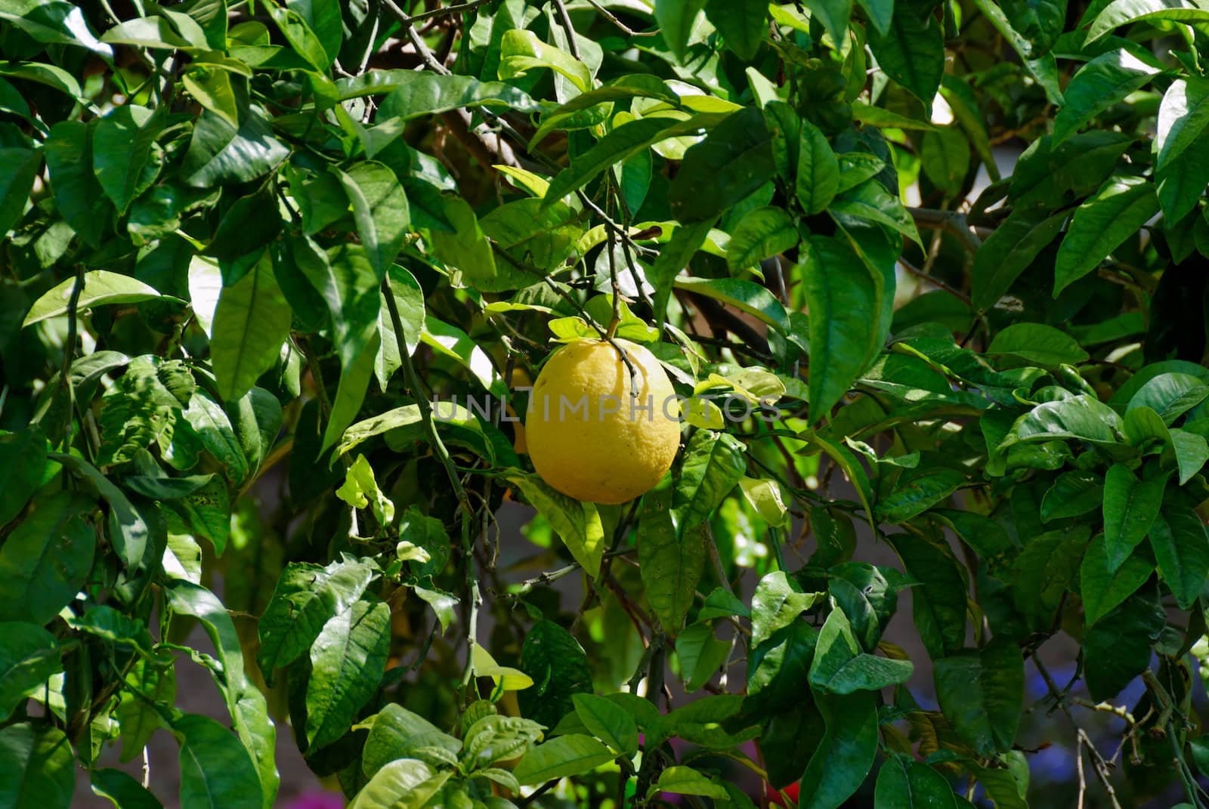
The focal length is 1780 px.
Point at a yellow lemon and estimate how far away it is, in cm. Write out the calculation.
Position in the image: (602, 422)
Edges: (595, 340), (610, 503)
Apparent span = √((610 − 595)² + (503 − 340)²) = 164 px
Real span ≈ 10.2 cm
Distance from the camera = focal length × real span / apparent span = 1780 × 10.2 / 164 = 110.7 cm
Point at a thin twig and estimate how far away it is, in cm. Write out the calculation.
Position in the image: (72, 351)
Edges: (64, 445), (76, 266)
Apparent span = √((76 − 64)² + (445 − 266)²) = 179 px
Real span ≈ 9.8 cm
Distance from the camera = focal length × real span / apparent span = 1780 × 9.8 / 179 = 97.5 cm
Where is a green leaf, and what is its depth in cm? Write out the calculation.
Position in the image: (233, 684)
Edges: (189, 583), (273, 801)
Apparent span = √((273 − 189)² + (801 − 583)²) = 234 px
Real span ≈ 12.9 cm
Distance from the camera = focal length × real span / apparent span = 1780 × 12.9 / 234 = 98.1 cm
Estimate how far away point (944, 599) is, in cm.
119.7
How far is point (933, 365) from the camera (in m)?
1.224
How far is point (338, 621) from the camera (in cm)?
105.9
